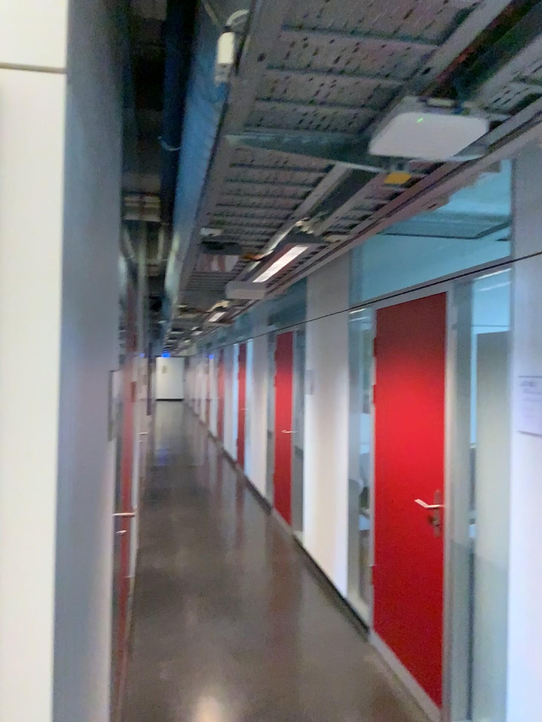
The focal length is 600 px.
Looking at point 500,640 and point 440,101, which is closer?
point 440,101

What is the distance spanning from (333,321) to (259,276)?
1204 millimetres

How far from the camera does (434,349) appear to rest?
9.73ft

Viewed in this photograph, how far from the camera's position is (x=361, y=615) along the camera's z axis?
3934 millimetres

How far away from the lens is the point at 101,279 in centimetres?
137

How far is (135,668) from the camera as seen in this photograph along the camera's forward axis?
11.1 feet

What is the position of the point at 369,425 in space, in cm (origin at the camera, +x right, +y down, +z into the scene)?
(64, 47, 385)

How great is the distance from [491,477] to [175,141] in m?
2.10

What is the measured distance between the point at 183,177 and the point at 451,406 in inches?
64.8

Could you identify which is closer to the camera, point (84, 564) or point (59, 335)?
point (59, 335)

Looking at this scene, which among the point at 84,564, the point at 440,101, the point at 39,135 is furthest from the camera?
the point at 440,101

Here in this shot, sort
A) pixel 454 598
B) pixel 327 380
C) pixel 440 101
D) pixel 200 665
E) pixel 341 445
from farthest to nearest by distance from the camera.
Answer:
1. pixel 327 380
2. pixel 341 445
3. pixel 200 665
4. pixel 454 598
5. pixel 440 101

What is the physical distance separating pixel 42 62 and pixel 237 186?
1162mm

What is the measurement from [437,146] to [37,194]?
98cm

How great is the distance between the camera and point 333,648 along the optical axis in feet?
12.1

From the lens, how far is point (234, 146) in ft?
5.35

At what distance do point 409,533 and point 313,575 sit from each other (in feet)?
6.71

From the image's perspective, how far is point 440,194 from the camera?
2.09m

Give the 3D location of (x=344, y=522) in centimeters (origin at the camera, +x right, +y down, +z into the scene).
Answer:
(53, 120, 427)

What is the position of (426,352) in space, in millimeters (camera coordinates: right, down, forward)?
(794, -3, 3045)

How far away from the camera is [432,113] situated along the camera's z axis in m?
1.35

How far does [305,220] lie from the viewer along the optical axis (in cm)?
243

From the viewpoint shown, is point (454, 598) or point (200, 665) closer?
point (454, 598)
